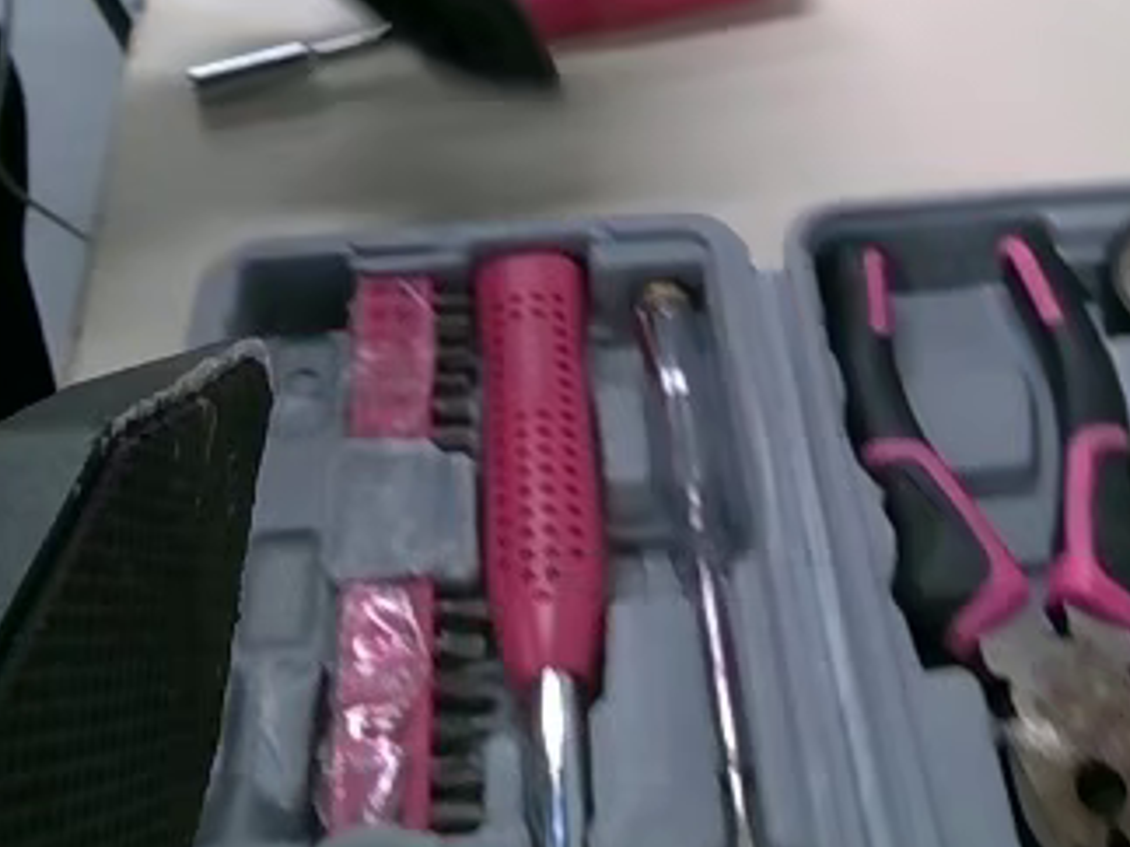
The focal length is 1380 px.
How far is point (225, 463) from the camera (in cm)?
9.1
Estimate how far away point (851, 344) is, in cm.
28.6
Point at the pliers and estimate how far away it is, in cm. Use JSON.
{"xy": [1061, 656], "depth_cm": 23.2}
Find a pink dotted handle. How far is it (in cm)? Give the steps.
Position in the image: (540, 453)
Endpoints: (485, 473), (597, 470)
Size in pixels = sqrt((597 - 485)^2 + (473 - 470)^2) = 112 px
True size ≈ 2.2 cm
Distance = focal length * true size / size in pixels = 1380 * 2.2 / 112 = 27.1 cm
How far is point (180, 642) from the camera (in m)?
0.080
